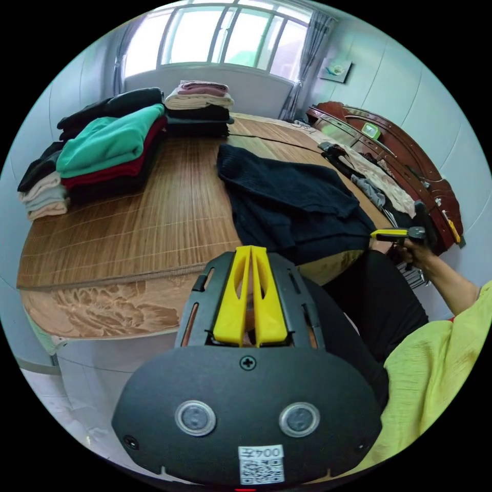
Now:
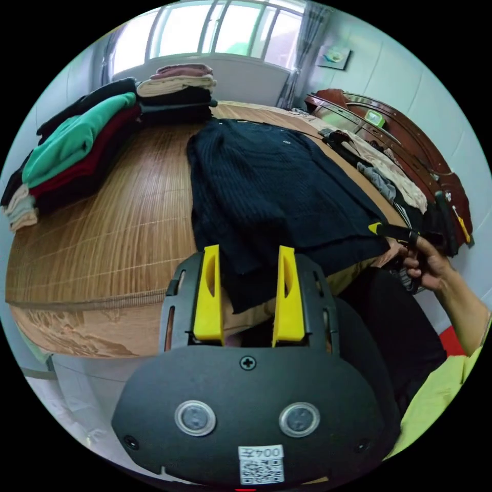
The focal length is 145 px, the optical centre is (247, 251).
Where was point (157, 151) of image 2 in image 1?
[189, 162]
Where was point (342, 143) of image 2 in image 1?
[339, 157]
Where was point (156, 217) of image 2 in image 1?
[206, 215]
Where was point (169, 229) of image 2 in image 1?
[218, 223]
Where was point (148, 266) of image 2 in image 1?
[208, 246]
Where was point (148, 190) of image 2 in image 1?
[194, 194]
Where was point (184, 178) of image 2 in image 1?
[221, 188]
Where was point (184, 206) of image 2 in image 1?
[226, 208]
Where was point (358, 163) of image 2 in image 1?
[352, 175]
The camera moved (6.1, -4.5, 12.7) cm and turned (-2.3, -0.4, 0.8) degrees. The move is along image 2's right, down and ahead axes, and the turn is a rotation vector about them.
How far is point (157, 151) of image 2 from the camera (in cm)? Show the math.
Match in image 1: (189, 162)
Lens distortion: too large to triangulate
Estimated depth ≈ 34.5 cm
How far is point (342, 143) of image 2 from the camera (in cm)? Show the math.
Match in image 1: (339, 157)
Lens distortion: too large to triangulate
Estimated depth ≈ 69.9 cm
